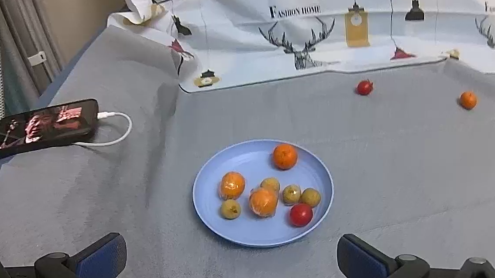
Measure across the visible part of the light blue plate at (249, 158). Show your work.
True size ≈ 19.7 cm
Opposite edges: (193, 193), (333, 193)
Size in pixels = 333 - 193 = 140 px
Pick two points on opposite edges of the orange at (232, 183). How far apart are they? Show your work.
True size ≈ 3.8 cm
Opposite edges: (232, 171), (232, 198)
Size in pixels = 198 - 171 = 27 px
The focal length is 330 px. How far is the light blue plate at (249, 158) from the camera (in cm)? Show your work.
Depth = focal length * true size / size in pixels = 330 * 19.7 / 140 = 46.4 cm
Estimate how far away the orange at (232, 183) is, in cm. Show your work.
Depth = focal length * true size / size in pixels = 330 * 3.8 / 27 = 46.4 cm
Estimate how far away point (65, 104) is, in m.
0.398
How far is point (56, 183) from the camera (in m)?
0.318
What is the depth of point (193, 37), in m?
0.728
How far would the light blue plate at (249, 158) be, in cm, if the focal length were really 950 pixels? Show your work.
Depth = focal length * true size / size in pixels = 950 * 19.7 / 140 = 133.7 cm
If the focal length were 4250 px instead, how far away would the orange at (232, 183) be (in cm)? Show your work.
Depth = focal length * true size / size in pixels = 4250 * 3.8 / 27 = 598.1 cm
